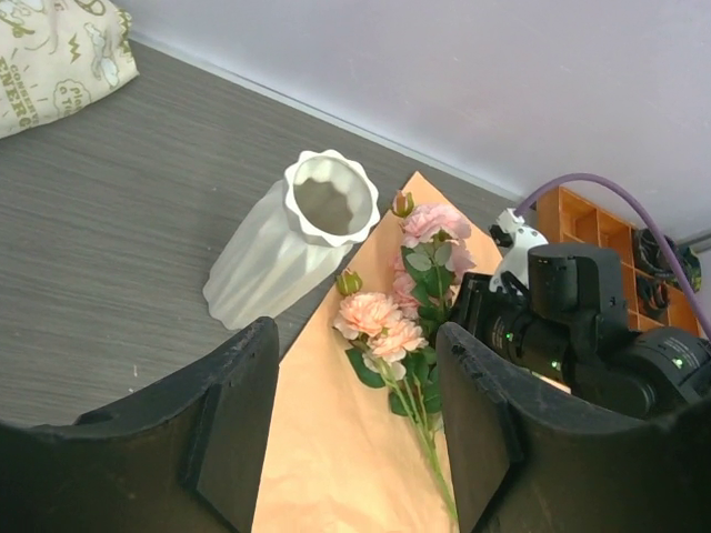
How far off is the spot at pixel <633, 324> from whoever took this picture (mm)? Answer: 750 millimetres
Compare the spot at pixel <598, 269> with the spot at pixel <56, 101>: which one is closer to the camera? Answer: The spot at pixel <598, 269>
Need depth of the spot at pixel <668, 183> from the camera. In mm, please. Answer: 743 millimetres
Depth to the spot at pixel <432, 465>, please. In mm, please. Answer: 549 millimetres
